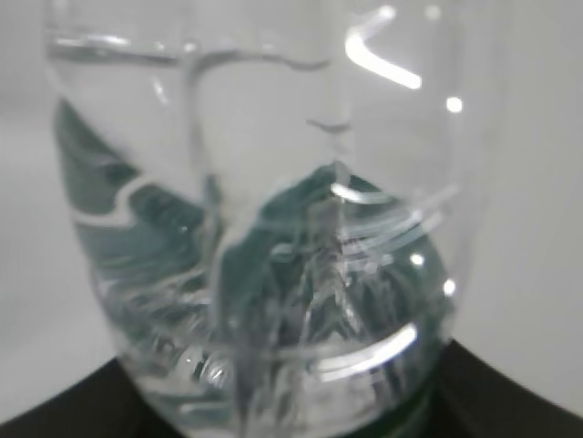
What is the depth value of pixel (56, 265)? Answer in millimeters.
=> 237
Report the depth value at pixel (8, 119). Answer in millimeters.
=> 204
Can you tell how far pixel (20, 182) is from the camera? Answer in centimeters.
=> 21.5
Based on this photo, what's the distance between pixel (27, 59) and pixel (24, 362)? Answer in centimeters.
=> 14.6
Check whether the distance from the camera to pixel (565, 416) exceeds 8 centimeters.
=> no
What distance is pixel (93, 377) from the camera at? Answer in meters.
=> 0.075
